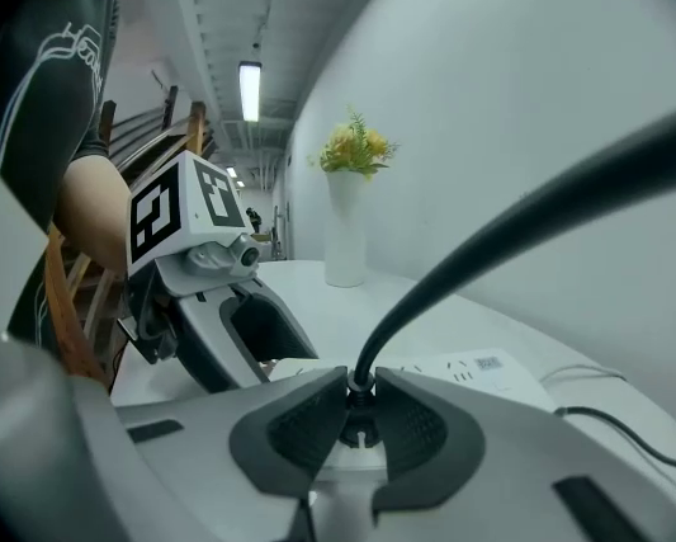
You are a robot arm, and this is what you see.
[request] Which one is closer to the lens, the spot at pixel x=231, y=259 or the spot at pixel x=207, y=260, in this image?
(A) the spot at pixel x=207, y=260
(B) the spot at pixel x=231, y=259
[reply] (A) the spot at pixel x=207, y=260
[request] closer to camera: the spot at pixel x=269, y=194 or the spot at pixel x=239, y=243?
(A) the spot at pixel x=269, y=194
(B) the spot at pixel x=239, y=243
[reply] (B) the spot at pixel x=239, y=243
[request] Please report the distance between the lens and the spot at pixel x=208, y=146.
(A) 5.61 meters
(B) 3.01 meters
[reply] (B) 3.01 meters
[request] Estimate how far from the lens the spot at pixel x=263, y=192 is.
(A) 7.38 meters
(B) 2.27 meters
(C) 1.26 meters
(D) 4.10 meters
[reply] (D) 4.10 meters
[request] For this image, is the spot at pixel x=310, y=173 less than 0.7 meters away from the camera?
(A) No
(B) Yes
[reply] (A) No
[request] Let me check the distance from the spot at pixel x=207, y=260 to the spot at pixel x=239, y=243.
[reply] 0.03 meters
